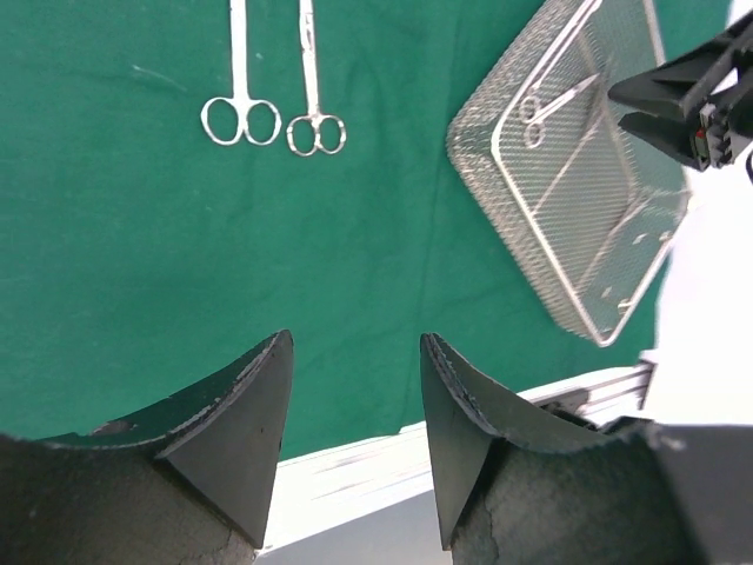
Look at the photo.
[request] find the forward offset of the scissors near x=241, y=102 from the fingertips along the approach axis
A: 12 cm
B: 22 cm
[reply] B: 22 cm
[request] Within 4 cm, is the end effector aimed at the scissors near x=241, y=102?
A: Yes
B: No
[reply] B: No
